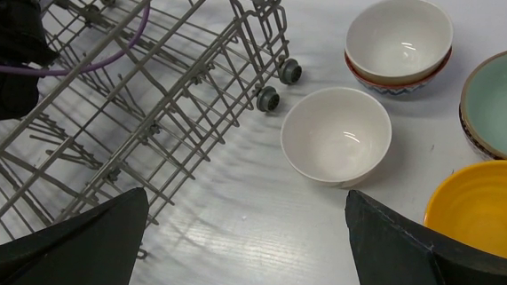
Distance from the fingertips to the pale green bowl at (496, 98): 12.7 inches.
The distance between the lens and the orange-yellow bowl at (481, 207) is 12.0 inches.
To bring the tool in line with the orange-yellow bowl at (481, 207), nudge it right.
